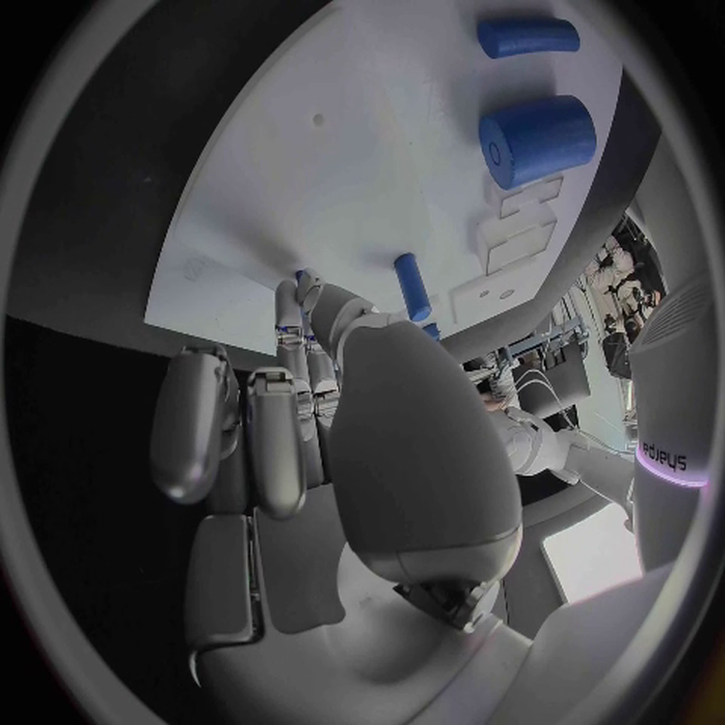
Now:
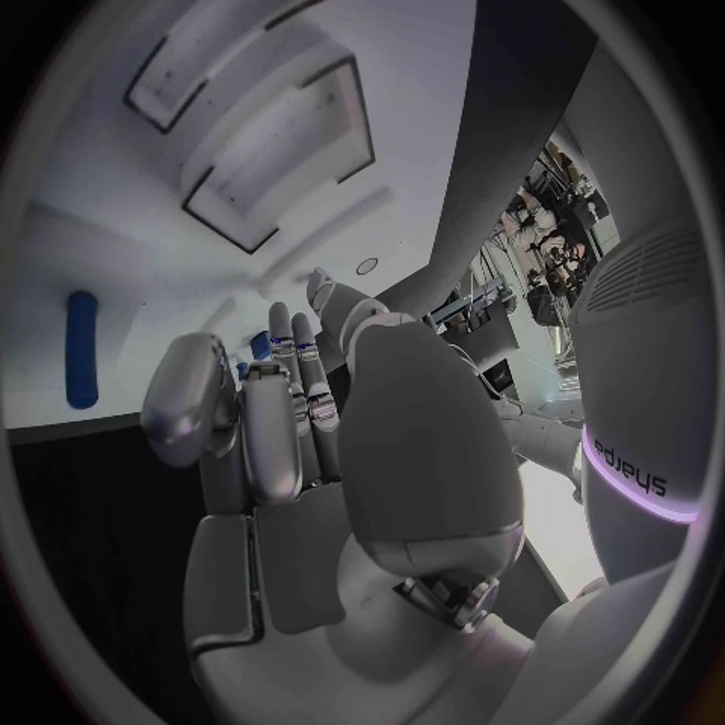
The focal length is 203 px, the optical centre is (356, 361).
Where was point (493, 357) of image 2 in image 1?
[564, 400]
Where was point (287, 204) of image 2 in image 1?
[509, 258]
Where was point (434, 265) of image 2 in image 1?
[537, 298]
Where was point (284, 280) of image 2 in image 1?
[471, 292]
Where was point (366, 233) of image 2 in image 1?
[516, 275]
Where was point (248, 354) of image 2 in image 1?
hidden
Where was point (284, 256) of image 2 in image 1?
[476, 277]
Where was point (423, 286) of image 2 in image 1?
[522, 315]
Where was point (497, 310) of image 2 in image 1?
[573, 352]
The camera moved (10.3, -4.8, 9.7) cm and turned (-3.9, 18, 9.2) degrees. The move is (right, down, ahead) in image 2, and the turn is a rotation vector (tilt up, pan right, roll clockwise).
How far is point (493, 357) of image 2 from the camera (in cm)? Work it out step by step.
Same point in image 1: (564, 400)
Lens distortion: too large to triangulate
Depth by eye: about 130.0 cm
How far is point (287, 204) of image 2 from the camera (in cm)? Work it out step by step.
Same point in image 1: (509, 258)
Lens distortion: too large to triangulate
Depth by eye: about 7.5 cm
